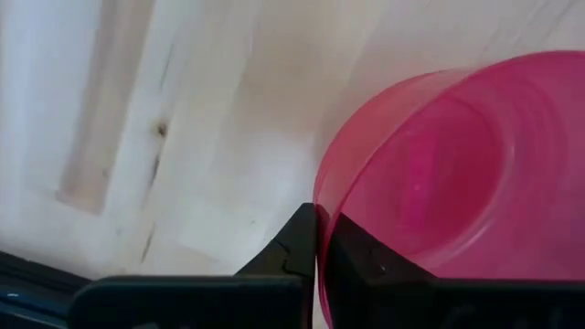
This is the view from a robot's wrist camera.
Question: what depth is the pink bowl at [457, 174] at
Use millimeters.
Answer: 138 millimeters

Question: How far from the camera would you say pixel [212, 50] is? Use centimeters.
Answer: 13.5 centimeters

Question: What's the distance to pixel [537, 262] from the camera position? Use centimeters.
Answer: 13.2 centimeters

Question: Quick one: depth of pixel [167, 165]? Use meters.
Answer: 0.158 meters

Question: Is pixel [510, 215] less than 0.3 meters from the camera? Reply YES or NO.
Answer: YES

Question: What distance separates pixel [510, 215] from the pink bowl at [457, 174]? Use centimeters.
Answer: 3.2 centimeters

